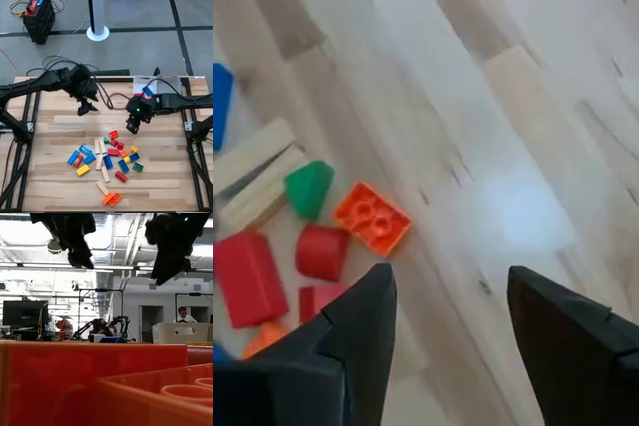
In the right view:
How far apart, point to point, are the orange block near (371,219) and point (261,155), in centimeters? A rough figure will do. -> Roughly 10 centimeters in a straight line.
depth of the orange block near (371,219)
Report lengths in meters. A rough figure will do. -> It's about 0.26 meters away.
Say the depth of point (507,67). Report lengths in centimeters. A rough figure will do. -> Maybe 29 centimeters.
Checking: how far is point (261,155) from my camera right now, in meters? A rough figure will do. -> Roughly 0.29 meters from the viewpoint.
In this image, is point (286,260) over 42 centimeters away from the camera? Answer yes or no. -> No.
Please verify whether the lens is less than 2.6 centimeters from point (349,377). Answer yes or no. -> No.
